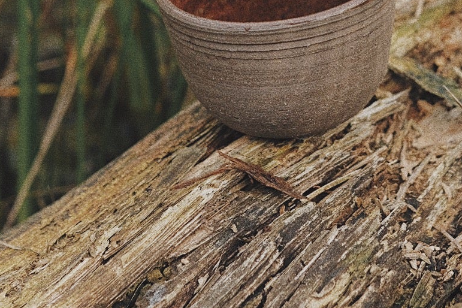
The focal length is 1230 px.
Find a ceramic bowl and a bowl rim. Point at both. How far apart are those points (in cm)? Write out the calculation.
Ceramic bowl: at (283, 26), depth ≈ 48.5 cm
Bowl rim: at (276, 23), depth ≈ 48.4 cm
Offset across the image ≈ 0.3 cm
Depth offset = 48.5 - 48.4 = 0.1 cm
Total distance = sqrt(offset across the image^2 + depth offset^2) = sqrt(0.3^2 + 0.1^2) = 0.3 cm
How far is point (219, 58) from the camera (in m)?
0.496
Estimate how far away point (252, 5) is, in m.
0.578
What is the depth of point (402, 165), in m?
0.526
